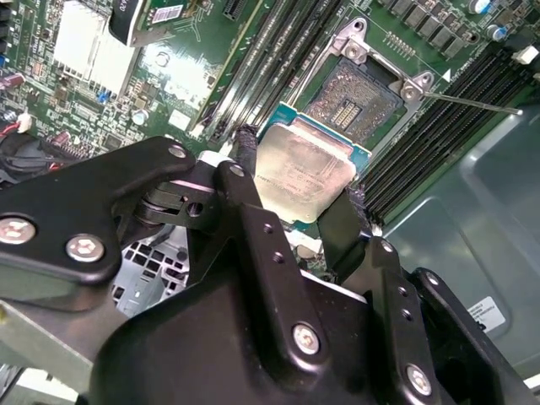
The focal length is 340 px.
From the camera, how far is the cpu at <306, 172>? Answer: 0.143 meters.
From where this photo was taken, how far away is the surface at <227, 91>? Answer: 0.220 meters.
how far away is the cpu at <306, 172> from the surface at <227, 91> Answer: 0.107 meters.
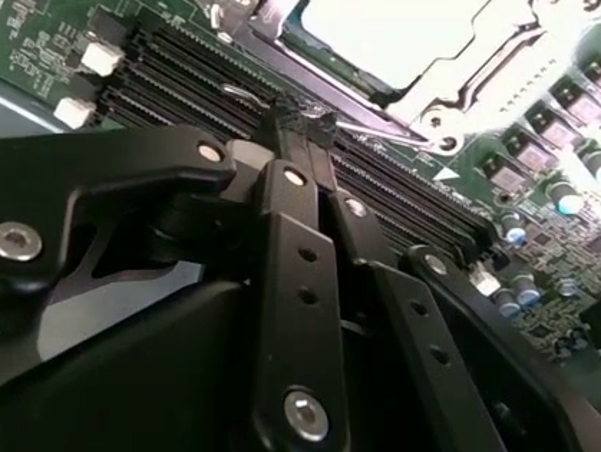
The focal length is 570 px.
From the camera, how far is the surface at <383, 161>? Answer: 0.190 meters.
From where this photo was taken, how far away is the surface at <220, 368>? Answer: 0.074 meters.
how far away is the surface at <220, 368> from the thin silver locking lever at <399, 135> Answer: 0.126 meters.
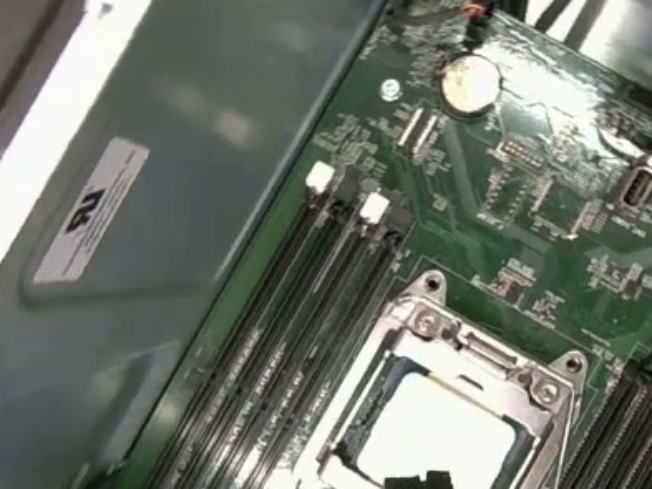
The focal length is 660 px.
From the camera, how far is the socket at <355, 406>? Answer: 0.222 meters.
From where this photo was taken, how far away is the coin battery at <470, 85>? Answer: 0.222 meters.
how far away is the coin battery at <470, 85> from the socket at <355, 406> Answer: 0.116 meters.
